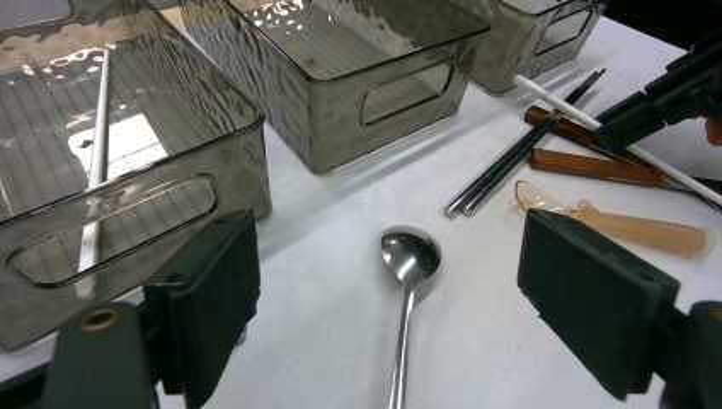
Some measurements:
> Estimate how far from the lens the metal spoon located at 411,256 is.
approx. 219 mm
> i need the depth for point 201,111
approx. 264 mm
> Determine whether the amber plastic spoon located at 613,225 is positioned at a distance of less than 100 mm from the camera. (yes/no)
no
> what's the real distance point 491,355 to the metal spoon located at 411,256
approx. 67 mm
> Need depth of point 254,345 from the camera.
approx. 185 mm
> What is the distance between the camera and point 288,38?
approx. 377 mm
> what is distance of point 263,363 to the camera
approx. 180 mm
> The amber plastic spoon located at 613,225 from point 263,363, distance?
approx. 234 mm
